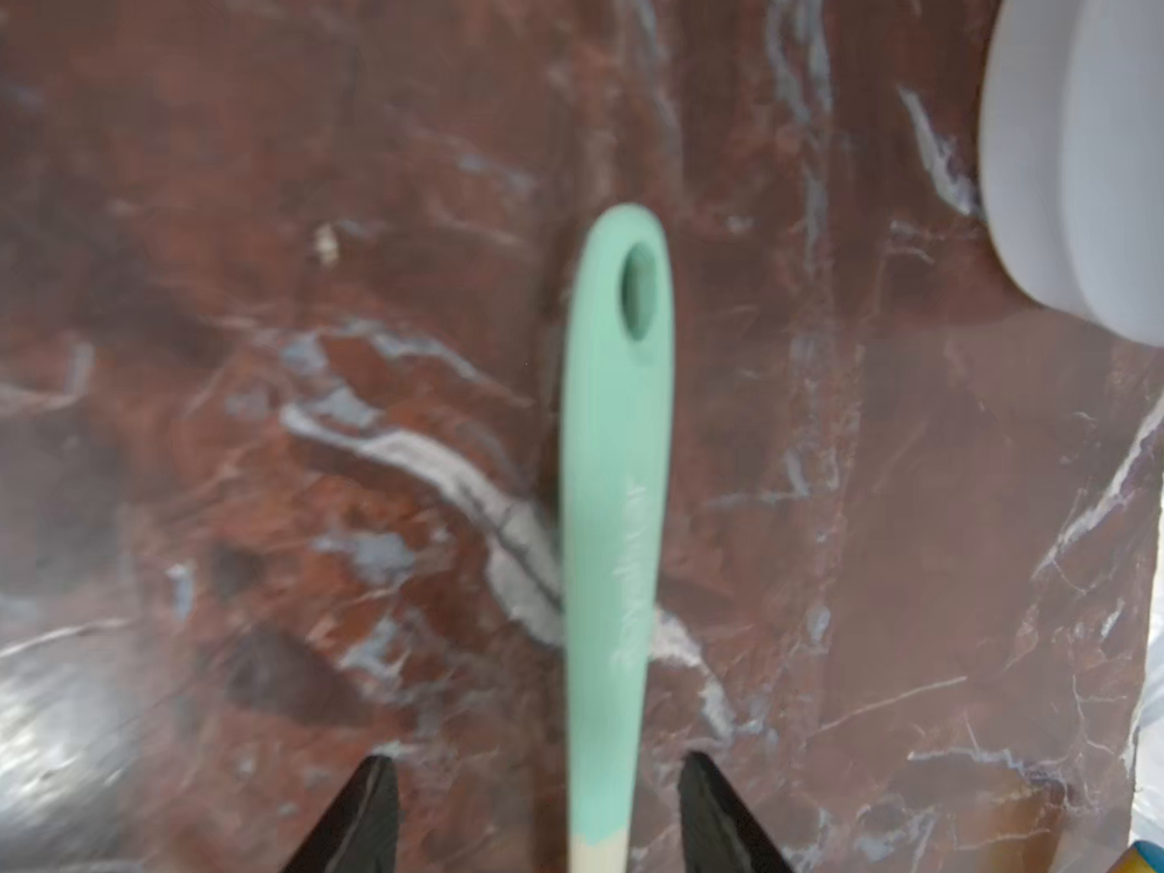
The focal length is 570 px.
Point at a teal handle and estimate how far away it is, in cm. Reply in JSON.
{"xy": [621, 315], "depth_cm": 9.4}
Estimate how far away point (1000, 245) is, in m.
0.121
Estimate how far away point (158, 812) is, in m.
0.095
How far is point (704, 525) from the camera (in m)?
0.119
